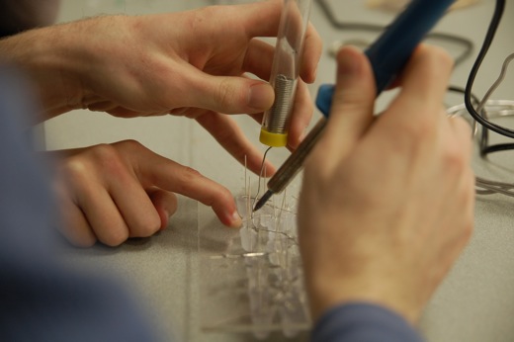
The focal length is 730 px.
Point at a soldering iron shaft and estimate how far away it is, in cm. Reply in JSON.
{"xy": [292, 164], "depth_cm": 35.7}
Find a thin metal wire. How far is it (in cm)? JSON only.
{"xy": [260, 176], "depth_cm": 44.1}
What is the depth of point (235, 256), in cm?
37.5
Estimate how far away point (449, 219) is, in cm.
29.3
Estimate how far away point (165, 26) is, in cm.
40.4
